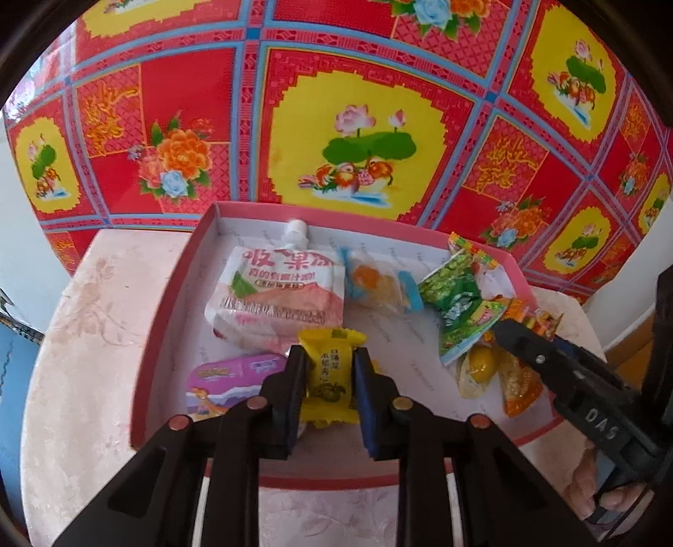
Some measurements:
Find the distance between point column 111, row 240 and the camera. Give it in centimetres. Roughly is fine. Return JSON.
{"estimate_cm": 17}
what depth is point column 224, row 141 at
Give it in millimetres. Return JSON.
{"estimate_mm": 136}
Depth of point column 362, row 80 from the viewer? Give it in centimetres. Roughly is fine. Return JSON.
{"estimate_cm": 11}
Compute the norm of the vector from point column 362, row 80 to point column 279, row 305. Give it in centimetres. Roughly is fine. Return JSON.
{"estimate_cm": 13}
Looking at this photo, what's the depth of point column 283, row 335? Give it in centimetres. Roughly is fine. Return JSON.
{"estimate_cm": 12}
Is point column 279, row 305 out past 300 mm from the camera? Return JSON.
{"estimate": false}
